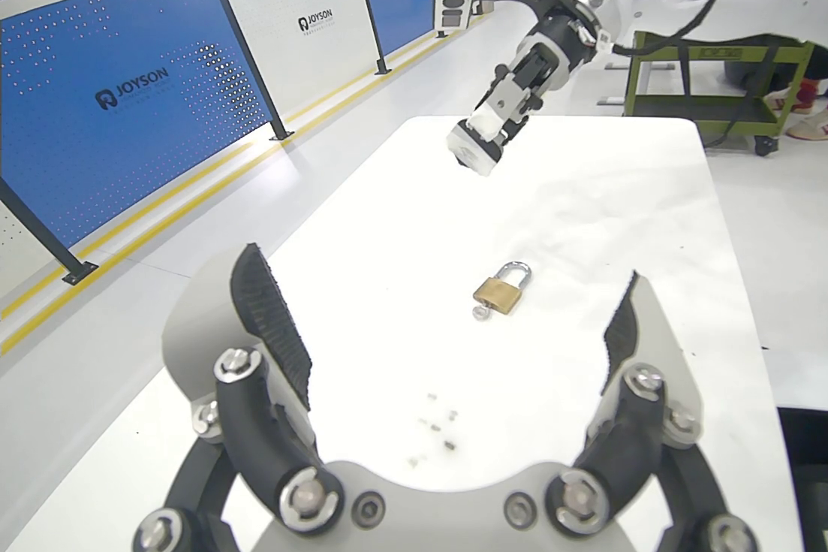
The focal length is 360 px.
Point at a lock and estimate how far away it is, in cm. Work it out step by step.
Location: (495, 294)
Endpoints: (488, 278), (516, 304)
Apparent size = sqrt((516 - 488)^2 + (304 - 278)^2) = 38 px
Real size ≈ 4.4 cm
Distance from the camera = focal length * real size / apparent size = 360 * 4.4 / 38 = 41.7 cm
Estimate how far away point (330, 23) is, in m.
2.810
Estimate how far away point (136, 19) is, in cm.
162.6
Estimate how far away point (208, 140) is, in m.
2.108
